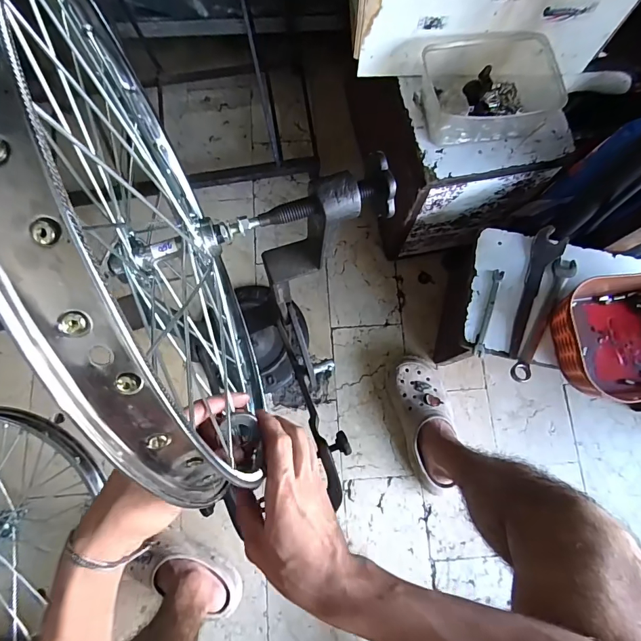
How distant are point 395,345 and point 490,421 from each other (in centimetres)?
23.7

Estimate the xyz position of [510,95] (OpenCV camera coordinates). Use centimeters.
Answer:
(28.2, -33.4, 58.0)

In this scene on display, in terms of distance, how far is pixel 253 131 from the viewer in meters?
0.914

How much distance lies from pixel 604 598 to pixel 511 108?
0.594m

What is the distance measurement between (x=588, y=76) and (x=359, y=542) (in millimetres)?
942

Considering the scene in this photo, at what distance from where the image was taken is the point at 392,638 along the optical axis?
267mm

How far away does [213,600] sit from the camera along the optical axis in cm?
64.0

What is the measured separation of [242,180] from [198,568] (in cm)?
74.4

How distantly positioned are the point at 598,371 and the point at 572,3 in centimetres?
48.2

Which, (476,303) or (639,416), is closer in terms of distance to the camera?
(476,303)

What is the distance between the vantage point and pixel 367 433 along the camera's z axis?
2.510 ft

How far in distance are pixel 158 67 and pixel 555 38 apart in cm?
77.9

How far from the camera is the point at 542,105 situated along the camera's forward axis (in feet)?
1.815

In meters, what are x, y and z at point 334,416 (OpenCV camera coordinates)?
(0.028, 0.191, 0.778)

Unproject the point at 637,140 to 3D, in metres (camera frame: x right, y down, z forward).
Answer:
(0.365, -0.207, 0.449)

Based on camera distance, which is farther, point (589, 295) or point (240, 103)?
point (240, 103)

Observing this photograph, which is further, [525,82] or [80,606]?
[525,82]

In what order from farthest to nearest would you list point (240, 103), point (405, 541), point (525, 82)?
point (240, 103)
point (405, 541)
point (525, 82)

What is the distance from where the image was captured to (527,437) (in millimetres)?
762

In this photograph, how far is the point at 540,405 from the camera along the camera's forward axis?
2.547ft

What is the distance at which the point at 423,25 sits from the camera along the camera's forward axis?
1.696ft

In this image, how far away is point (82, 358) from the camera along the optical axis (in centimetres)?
16.6

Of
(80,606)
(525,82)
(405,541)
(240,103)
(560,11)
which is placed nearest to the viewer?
(80,606)
